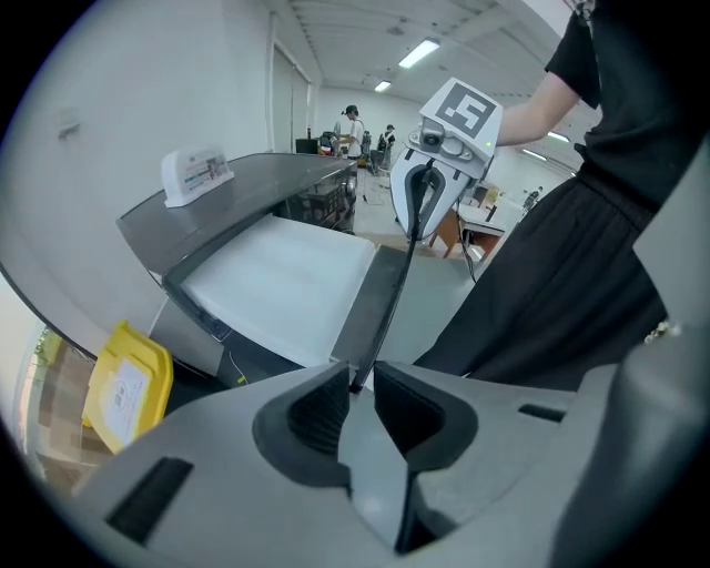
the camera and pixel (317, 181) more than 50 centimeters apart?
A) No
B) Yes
A) No
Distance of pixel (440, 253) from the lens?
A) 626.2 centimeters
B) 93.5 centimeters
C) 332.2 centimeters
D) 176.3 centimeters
D) 176.3 centimeters
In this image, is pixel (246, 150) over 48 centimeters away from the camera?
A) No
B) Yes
B) Yes
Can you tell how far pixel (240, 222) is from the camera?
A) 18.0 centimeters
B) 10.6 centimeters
A) 18.0 centimeters
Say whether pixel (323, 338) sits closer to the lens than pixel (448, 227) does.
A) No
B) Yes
B) Yes
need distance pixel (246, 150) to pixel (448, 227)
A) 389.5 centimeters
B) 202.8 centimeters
B) 202.8 centimeters
